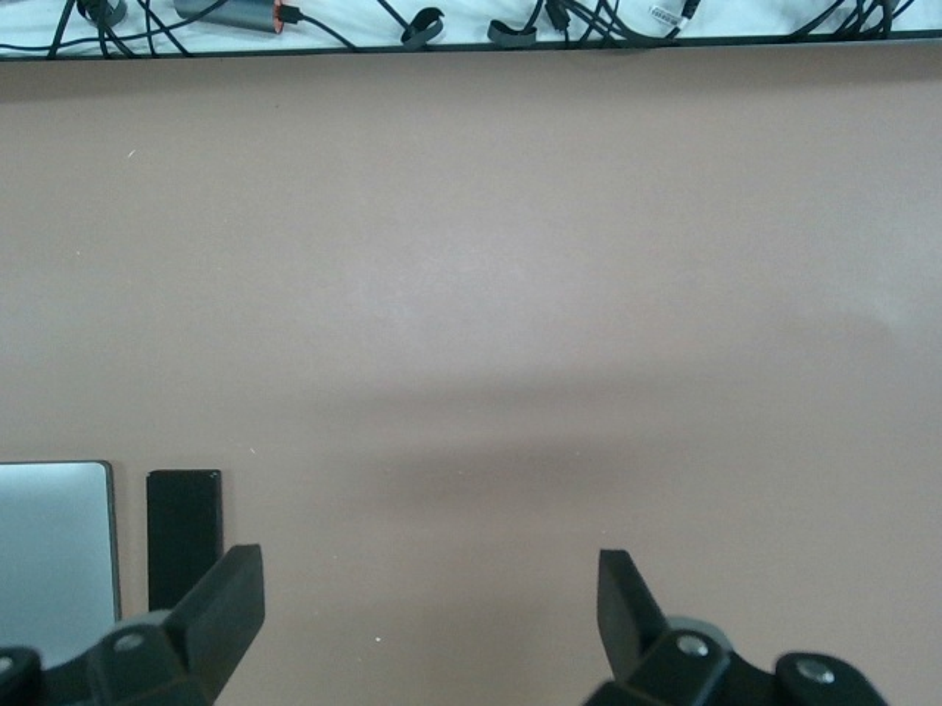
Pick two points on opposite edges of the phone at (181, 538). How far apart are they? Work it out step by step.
Physical size ≈ 7.6 cm
Edge pixels: (148, 539), (223, 538)
Apparent size = √((223 − 148)² + (539 − 538)²) = 75 px
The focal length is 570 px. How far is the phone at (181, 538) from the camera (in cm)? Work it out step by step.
Depth = focal length × physical size / apparent size = 570 × 7.6 / 75 = 57.8 cm
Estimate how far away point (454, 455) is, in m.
0.577
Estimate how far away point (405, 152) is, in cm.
56.2
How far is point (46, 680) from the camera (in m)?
0.103
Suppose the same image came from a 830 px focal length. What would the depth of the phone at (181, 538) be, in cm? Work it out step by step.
Depth = focal length × physical size / apparent size = 830 × 7.6 / 75 = 84.1 cm
